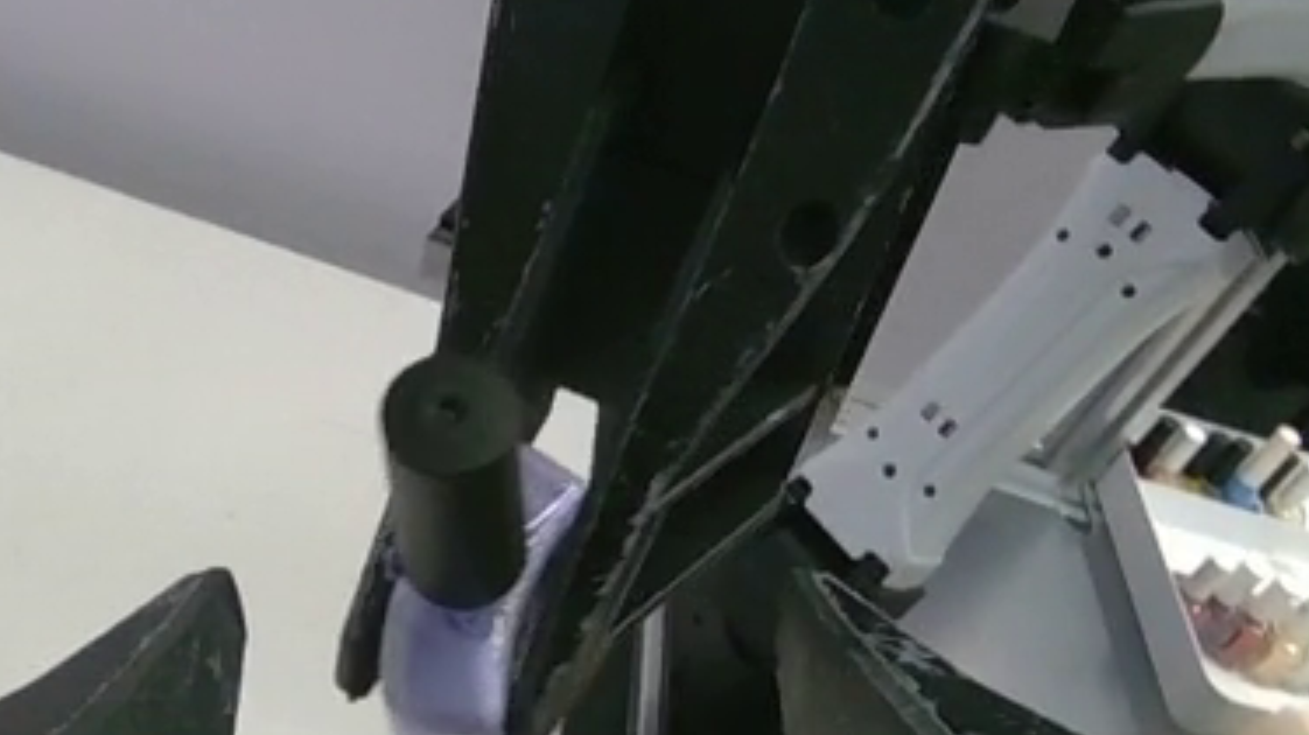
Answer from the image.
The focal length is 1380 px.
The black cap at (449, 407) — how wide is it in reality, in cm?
~1.4 cm
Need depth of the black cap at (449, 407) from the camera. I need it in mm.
~143 mm
